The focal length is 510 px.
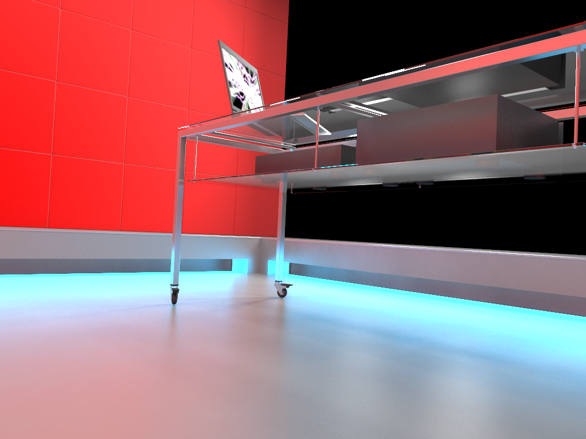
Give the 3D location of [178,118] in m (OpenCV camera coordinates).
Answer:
(-0.91, -0.81, 4.04)

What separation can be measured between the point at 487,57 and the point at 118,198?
10.5ft

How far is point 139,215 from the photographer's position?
3.84 metres

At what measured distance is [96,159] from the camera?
3.63 meters

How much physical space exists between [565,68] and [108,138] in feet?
10.6

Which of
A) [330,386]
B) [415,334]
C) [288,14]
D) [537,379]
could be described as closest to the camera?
[330,386]

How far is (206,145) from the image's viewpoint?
421cm

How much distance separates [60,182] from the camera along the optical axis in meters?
3.47

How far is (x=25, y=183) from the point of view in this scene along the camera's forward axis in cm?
333

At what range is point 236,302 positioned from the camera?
2.10 metres

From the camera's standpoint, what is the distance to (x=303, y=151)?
1.66 m

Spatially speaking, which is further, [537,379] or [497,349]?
[497,349]

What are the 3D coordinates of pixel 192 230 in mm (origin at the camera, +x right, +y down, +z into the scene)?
(-818, 91, 4134)

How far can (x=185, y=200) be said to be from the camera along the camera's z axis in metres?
4.09

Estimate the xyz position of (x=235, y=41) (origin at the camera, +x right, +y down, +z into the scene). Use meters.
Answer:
(-0.50, -1.54, 4.38)

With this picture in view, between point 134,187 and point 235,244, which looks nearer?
point 235,244

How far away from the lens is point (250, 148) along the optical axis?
2.20 meters

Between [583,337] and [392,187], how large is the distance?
0.79 metres

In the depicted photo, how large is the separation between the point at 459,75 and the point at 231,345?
33.4 inches

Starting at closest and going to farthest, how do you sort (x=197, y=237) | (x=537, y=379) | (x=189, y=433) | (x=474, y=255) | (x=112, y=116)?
(x=189, y=433) < (x=537, y=379) < (x=474, y=255) < (x=197, y=237) < (x=112, y=116)

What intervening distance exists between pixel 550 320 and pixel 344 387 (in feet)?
4.43

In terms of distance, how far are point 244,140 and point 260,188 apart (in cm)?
21

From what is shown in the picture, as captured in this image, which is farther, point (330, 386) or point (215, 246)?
point (215, 246)
